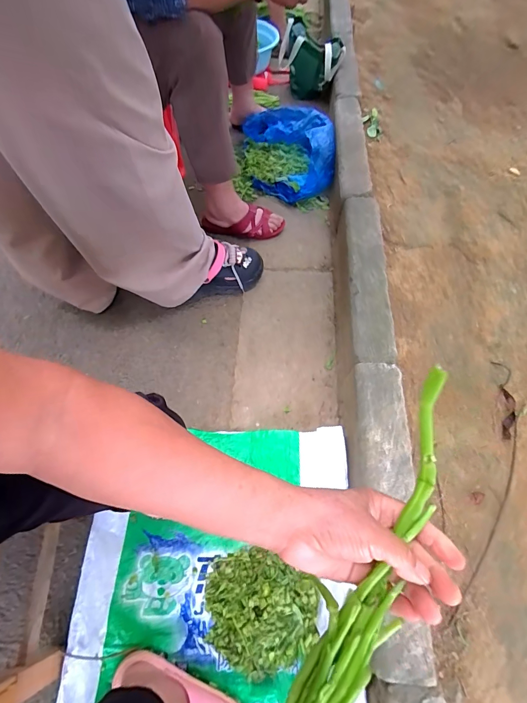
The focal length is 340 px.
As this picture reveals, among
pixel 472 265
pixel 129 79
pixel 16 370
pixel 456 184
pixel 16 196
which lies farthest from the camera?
pixel 456 184

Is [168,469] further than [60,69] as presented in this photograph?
No

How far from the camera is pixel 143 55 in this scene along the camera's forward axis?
46.0 cm

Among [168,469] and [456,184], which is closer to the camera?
[168,469]

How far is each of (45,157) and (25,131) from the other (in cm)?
3.9

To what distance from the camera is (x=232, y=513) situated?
0.24 meters

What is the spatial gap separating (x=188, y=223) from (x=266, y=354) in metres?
0.35

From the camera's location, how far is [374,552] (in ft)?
0.77

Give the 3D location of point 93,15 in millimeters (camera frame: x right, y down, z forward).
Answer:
(-218, -431, 433)

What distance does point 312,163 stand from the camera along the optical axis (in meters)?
1.05

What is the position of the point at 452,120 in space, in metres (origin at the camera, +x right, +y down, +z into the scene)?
(0.735, -0.900, 1.312)

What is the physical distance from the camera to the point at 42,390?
230mm

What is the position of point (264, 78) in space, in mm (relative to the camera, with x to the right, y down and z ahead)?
(5, -1136, 1403)

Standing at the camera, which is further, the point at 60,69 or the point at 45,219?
the point at 45,219

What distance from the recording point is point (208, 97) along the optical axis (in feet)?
2.34

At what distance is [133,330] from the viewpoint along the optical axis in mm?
865

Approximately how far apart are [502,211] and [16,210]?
1.29 metres

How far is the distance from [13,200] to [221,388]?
525 millimetres

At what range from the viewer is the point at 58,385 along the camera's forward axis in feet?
0.79

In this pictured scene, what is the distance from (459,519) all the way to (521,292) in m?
0.63

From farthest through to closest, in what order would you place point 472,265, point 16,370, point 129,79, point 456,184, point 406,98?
1. point 406,98
2. point 456,184
3. point 472,265
4. point 129,79
5. point 16,370

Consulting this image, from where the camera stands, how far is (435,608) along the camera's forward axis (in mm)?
239

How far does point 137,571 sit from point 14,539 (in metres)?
0.24
